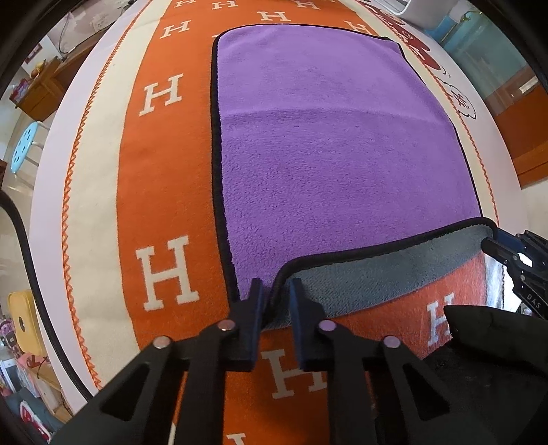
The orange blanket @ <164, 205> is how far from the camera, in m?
It's roughly 0.139 meters from the lens.
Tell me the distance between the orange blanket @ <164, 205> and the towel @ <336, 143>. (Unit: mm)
That's roughly 140 millimeters.
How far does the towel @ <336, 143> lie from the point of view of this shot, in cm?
Looks like 15.3 centimeters.
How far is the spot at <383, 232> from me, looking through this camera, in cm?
The depth is 14.5 centimeters.
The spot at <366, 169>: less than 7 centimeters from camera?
no
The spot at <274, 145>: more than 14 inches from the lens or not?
no
